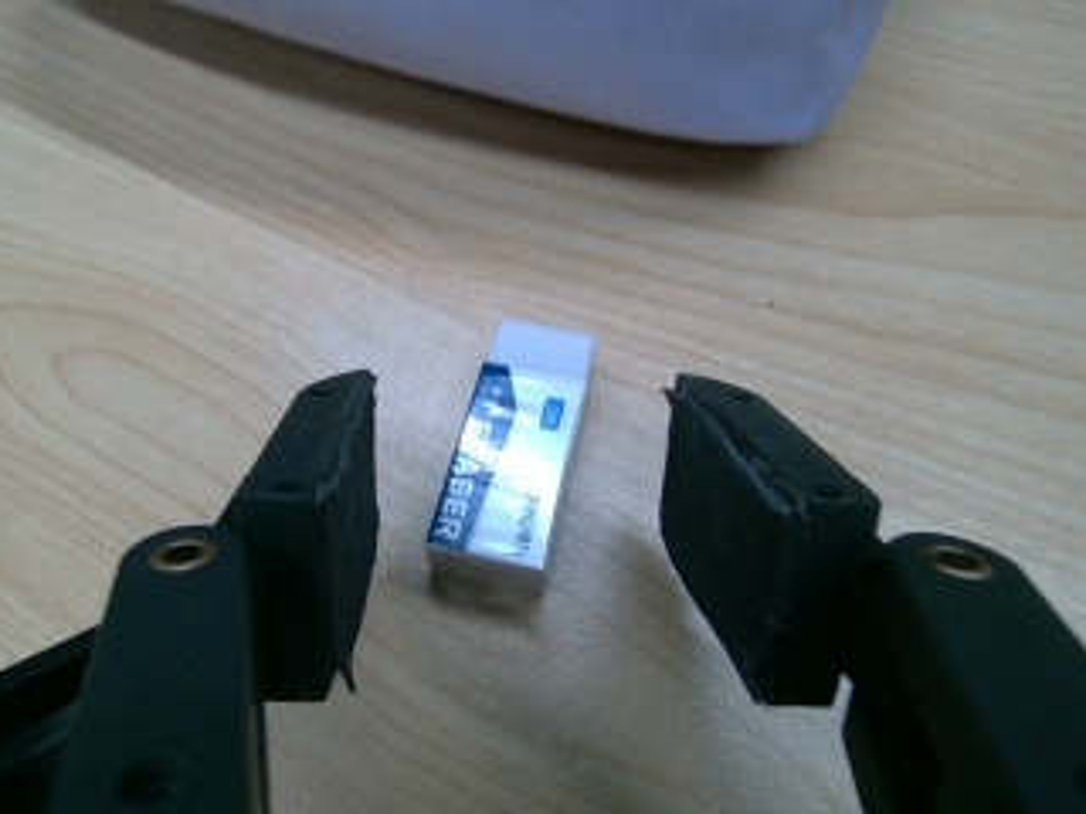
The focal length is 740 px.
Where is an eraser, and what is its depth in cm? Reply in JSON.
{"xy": [493, 517], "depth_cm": 10.0}
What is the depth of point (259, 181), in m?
0.164
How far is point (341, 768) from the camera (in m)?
0.101
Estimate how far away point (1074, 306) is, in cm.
13.5
